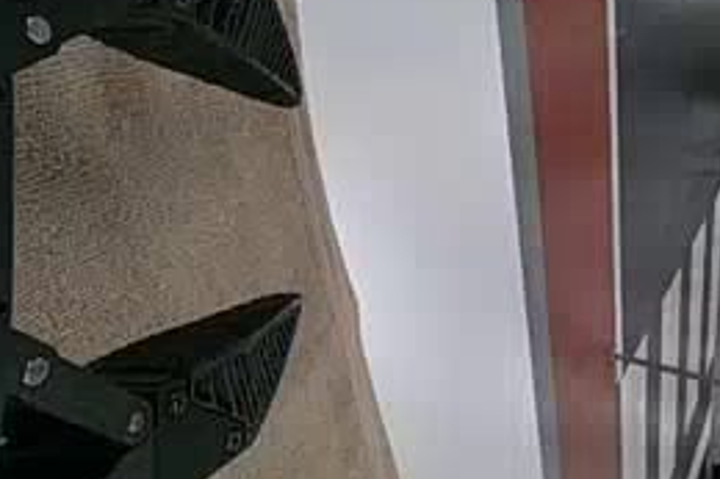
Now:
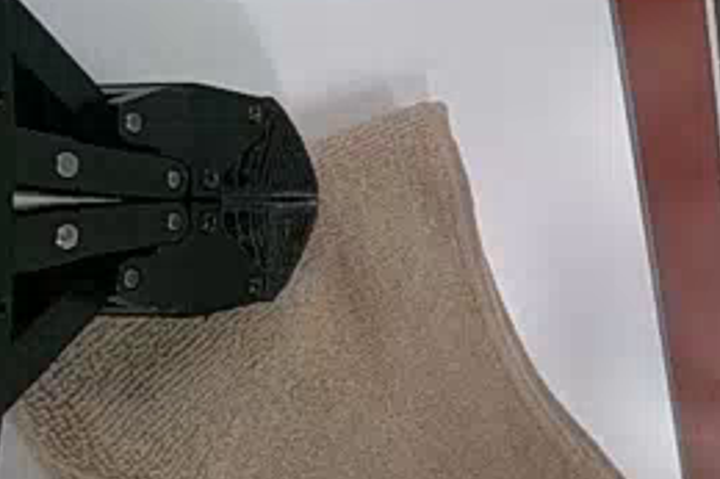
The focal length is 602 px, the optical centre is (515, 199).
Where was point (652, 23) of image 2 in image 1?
out of view
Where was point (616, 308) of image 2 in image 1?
[478, 233]
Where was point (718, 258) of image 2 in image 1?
[600, 226]
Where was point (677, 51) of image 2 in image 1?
[575, 20]
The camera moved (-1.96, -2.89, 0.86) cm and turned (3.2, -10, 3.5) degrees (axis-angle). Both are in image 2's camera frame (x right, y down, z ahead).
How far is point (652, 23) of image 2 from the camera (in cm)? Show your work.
In image 1: out of view, so can't triangulate
Depth by eye ≈ 232.2 cm
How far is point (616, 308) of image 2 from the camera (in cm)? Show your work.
In image 1: (478, 233)
Lens distortion: small
With the camera's turn undone = (478, 233) rotated by (-3.2, 10, -3.5) degrees = (587, 266)
Parallax in y = 266 - 308 = -42 px
Pixels from centre = 266 - 199 = 67 px
Depth = (focal length · move down - pixels from centre · move ahead) / parallax = (602 · (-2.89) - 67 · 0.86) / (-42) = (-1739.78 - 57.62) / (-42) = -1797.4 / (-42) = 42.8 cm
